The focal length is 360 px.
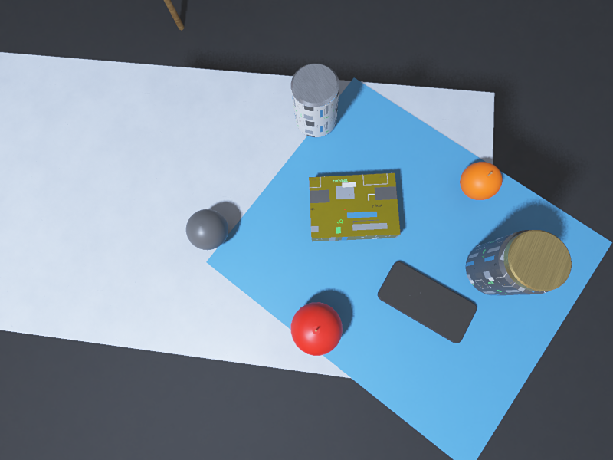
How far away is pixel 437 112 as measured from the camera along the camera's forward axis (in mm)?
643

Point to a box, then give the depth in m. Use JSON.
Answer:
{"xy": [354, 207], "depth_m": 0.577}

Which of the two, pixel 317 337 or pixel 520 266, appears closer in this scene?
pixel 520 266

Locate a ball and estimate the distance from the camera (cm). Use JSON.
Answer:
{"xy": [207, 229], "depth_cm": 55.0}

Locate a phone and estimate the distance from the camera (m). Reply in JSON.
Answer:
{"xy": [427, 302], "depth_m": 0.569}

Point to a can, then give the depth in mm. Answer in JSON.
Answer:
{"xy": [315, 99], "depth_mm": 535}

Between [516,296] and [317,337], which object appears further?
[516,296]

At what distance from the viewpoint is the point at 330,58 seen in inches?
64.97

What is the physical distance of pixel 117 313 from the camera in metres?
0.60

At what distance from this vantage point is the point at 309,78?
54.2 cm

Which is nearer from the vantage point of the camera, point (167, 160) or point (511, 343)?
point (511, 343)

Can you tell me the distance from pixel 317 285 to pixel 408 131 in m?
0.32

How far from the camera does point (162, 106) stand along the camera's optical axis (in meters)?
0.67

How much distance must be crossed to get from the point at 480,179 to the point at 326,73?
288 mm

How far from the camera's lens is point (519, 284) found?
0.45m

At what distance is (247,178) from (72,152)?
33.2 cm

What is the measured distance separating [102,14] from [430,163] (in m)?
1.91

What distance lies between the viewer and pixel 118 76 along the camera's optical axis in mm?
687

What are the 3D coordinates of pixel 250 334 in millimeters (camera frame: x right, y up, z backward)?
(-92, -170, -582)

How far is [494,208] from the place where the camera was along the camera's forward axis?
602mm

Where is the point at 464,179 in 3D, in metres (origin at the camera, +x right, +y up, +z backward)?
(0.254, 0.080, -0.574)
